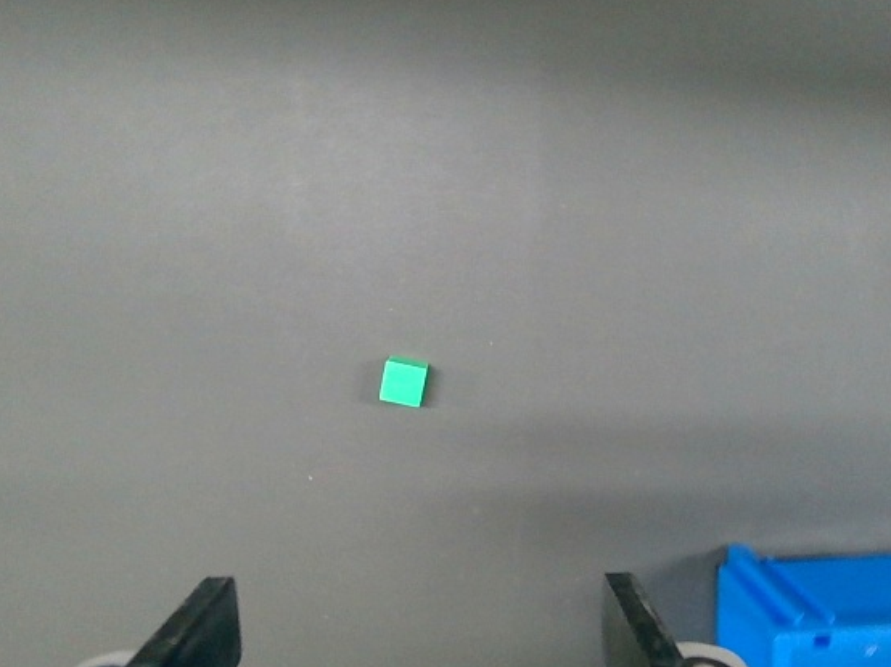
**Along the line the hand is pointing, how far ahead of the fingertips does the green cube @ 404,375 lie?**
39.8 centimeters ahead.

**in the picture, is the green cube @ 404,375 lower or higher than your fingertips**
In the picture, the green cube @ 404,375 appears higher than the fingertips.

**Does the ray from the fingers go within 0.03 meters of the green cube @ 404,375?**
No

